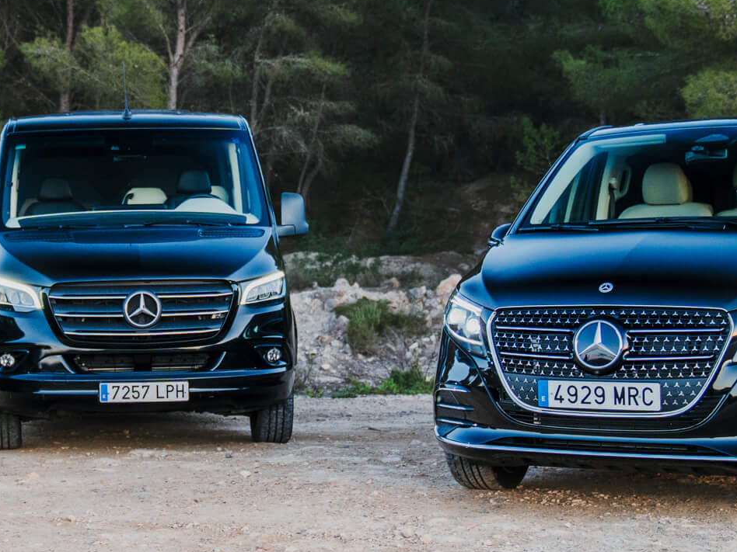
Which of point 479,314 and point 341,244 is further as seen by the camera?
point 341,244

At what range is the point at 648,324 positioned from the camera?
25.2ft

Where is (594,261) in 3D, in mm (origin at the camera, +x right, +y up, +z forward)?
(1116, 76, 8118)

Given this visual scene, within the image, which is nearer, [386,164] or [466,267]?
[466,267]

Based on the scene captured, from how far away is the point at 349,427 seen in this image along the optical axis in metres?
12.0

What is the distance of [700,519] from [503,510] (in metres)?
0.94

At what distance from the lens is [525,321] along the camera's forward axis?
7934mm

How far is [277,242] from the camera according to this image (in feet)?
35.4

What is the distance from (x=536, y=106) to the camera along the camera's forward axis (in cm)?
4203

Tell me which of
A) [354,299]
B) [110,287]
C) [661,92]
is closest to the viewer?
[110,287]

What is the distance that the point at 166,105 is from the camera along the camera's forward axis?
35.8m

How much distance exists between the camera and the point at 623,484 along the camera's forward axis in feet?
29.6

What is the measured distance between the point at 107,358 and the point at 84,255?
26.9 inches

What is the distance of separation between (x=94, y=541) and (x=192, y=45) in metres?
30.3

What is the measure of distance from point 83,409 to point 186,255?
3.88 ft

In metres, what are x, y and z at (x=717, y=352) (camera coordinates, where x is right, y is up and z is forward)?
(1.60, -0.35, 7.57)

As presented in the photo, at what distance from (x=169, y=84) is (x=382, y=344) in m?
15.9

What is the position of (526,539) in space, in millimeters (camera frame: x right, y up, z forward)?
(709, -1199, 7368)

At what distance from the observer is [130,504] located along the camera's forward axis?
8210 millimetres

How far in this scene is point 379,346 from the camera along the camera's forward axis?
21623 mm

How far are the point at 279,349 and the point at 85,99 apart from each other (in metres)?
27.3

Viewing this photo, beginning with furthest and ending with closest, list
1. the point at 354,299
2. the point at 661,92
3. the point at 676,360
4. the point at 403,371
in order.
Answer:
the point at 661,92, the point at 354,299, the point at 403,371, the point at 676,360
